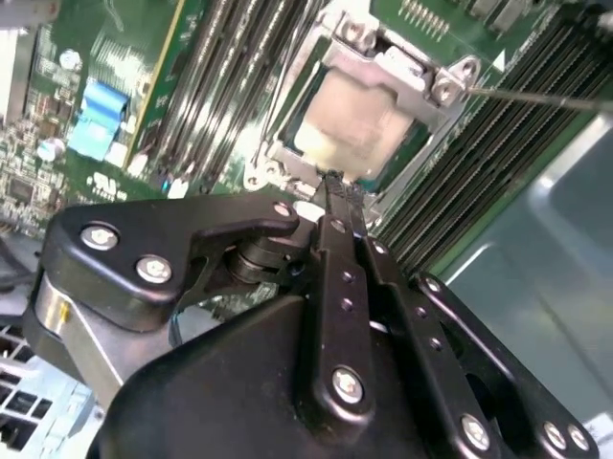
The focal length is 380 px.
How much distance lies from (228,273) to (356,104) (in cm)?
9.4

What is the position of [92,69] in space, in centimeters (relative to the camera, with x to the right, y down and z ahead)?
(-9.2, -6.9, 16.3)

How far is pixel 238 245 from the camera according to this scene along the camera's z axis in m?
0.11

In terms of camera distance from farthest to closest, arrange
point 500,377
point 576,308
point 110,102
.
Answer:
point 110,102
point 576,308
point 500,377

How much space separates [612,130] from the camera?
0.540ft

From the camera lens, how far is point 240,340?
0.07m

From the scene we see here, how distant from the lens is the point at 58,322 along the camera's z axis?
0.07m

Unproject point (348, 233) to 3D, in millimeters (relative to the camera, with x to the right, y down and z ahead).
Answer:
(14, 2, 126)

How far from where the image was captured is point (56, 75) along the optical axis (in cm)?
16.5

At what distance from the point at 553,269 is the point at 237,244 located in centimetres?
13.3

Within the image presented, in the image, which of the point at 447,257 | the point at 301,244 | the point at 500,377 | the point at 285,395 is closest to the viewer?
the point at 285,395

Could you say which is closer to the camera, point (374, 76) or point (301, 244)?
point (301, 244)

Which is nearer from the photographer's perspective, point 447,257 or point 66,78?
point 66,78

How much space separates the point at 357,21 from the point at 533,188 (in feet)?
0.38

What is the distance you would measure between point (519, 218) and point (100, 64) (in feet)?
0.67

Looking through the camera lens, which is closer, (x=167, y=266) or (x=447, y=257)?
(x=167, y=266)

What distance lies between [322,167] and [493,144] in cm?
7.9

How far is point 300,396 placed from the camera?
6.2 centimetres

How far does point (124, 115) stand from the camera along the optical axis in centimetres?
17.4

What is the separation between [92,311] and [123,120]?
0.13m

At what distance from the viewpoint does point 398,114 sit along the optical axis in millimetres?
163

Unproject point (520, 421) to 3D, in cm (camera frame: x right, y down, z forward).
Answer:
(4.8, 4.3, 8.3)

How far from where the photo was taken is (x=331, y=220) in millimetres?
131
